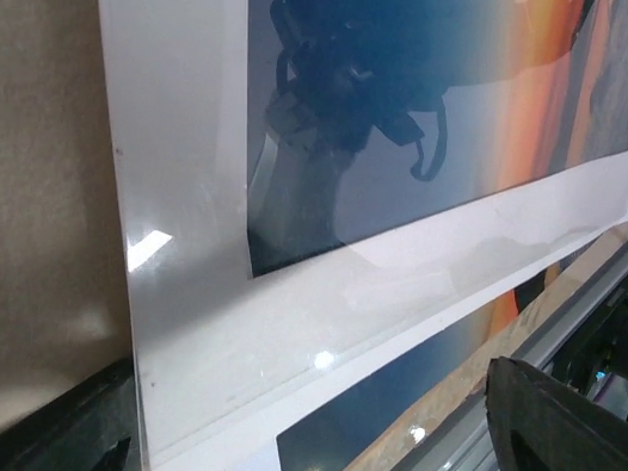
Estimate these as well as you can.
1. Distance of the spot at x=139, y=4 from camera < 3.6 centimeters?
Nope.
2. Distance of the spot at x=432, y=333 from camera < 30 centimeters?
Yep.
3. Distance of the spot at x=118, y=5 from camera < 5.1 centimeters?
Nope.
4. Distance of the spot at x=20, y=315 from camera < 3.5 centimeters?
Nope.
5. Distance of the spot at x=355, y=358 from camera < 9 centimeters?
Nope.
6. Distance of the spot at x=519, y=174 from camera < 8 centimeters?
Nope.
